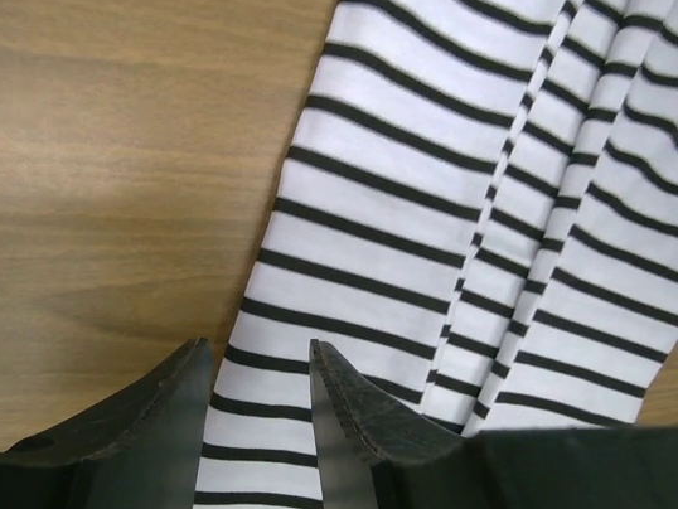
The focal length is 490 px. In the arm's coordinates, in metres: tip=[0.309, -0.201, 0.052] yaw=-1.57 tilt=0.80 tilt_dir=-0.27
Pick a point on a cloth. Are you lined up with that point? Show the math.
Cloth: pixel (471, 232)
Where the gripper would land if it went straight down: (239, 329)
Error right in the picture ~ 0.092 m
Error up in the picture ~ 0.034 m
Picture right, in the arm's axes = (cos(yaw), sin(yaw)) = (cos(-1.57), sin(-1.57)) = (0.001, -1.000)
Picture up, in the arm's axes = (-sin(yaw), cos(yaw)) = (1.000, 0.001)
Move = error right * picture right + error up * picture up = 0.092 * (0.001, -1.000) + 0.034 * (1.000, 0.001) = (0.034, -0.092) m
Goal = tip + move = (0.309, -0.201) + (0.034, -0.092) = (0.343, -0.293) m
Length of the move = sqrt(0.034**2 + (-0.092)**2) = 0.098 m
Lined up (within 0.02 m)? 0.098 >= 0.02, so no
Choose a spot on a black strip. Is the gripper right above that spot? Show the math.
Black strip: pixel (301, 155)
Where the gripper would land if it went straight down: (239, 329)
Error right in the picture ~ 0.022 m
Error up in the picture ~ 0.061 m
Picture right, in the arm's axes = (cos(yaw), sin(yaw)) = (cos(-1.57), sin(-1.57)) = (0.001, -1.000)
Picture up, in the arm's axes = (-sin(yaw), cos(yaw)) = (1.000, 0.001)
Move = error right * picture right + error up * picture up = 0.022 * (0.001, -1.000) + 0.061 * (1.000, 0.001) = (0.061, -0.022) m
Goal = tip + move = (0.309, -0.201) + (0.061, -0.022) = (0.370, -0.223) m
Length of the move = sqrt(0.061**2 + (-0.022)**2) = 0.065 m
Lined up (within 0.02 m)? 0.065 >= 0.02, so no
